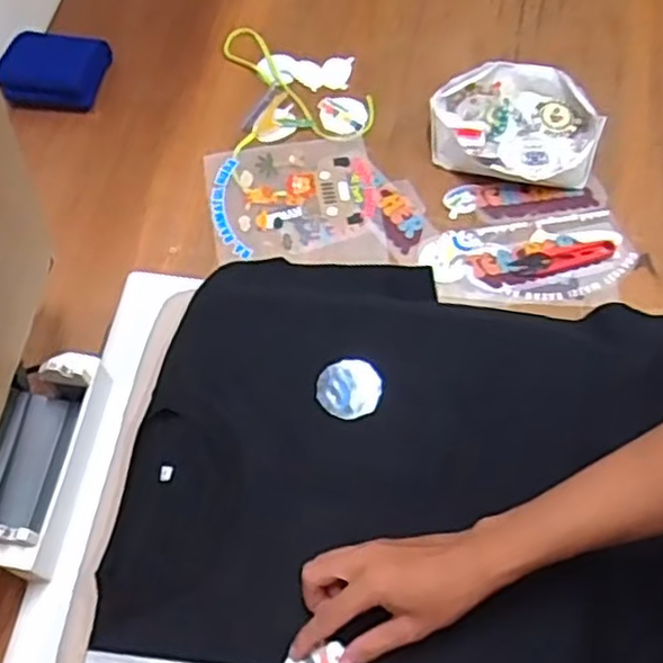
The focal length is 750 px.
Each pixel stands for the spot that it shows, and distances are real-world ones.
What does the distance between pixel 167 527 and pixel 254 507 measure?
7.1cm

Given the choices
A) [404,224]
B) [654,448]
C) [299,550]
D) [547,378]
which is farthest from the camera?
[404,224]

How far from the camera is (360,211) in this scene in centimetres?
87.1

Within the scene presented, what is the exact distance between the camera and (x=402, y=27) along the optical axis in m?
1.041

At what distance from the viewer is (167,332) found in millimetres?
707

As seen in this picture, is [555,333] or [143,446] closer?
[143,446]

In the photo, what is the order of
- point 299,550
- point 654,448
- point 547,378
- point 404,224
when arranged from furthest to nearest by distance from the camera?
point 404,224 → point 547,378 → point 299,550 → point 654,448

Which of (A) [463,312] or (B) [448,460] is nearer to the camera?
(B) [448,460]

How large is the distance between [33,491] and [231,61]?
60.4 cm

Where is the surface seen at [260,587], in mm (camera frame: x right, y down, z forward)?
(-55, 197, 578)

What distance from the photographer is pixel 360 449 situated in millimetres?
641

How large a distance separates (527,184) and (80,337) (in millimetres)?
539

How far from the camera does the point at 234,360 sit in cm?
66.7

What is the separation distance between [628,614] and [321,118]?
658 mm

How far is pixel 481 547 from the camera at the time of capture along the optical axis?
1.760 feet

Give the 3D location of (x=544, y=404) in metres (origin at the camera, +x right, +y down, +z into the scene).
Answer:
(0.186, 0.064, 0.659)

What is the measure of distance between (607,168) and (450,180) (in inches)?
7.76

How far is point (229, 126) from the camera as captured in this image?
0.950 metres

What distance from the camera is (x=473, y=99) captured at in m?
0.922

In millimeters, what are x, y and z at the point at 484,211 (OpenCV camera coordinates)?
(178, -140, 876)

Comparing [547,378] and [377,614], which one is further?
[547,378]

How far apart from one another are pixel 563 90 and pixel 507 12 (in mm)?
195

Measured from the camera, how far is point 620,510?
19.85 inches
